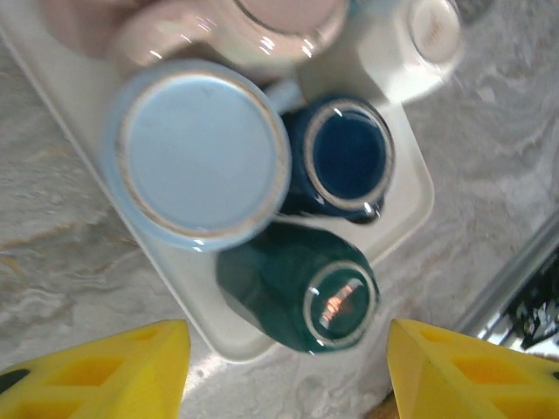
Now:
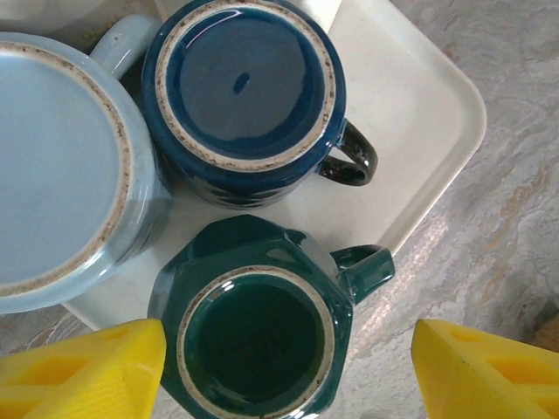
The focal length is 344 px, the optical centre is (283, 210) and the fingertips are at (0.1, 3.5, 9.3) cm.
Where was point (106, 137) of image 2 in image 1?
[271, 158]
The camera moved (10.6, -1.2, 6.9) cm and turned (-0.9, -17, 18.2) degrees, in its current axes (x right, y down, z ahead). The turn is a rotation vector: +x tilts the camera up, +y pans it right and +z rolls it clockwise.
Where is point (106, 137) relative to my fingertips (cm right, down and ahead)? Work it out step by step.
Match in image 1: (271, 158)
Lens distortion: small
Without the rotation = (271, 158) rotated by (0.9, 17, -18.2) degrees = (356, 141)
Shift in x = 356 - 106 = 250 px
Pixels from centre = 356 - 283 = 73 px
Depth = (focal length * move right - pixels from centre * move ahead) / shift = (344 * 10.6 - 73 * 6.9) / 250 = (3646.4 - 503.7) / 250 = 3142.7 / 250 = 12.6 cm
Right of the camera = (x - centre x) * depth / focal length = (106 - 283) * 12.6 / 344 = -6.5 cm
Down from the camera = (y - centre y) * depth / focal length = (137 - 210) * 12.6 / 344 = -2.7 cm
From the fingertips = (right, down, depth) - fingertips = (-6.5, -2.7, 12.6) - (0.1, 3.5, 9.3) = (-6.6, -6.2, 3.3) cm
Is that point where the fingertips would close? no
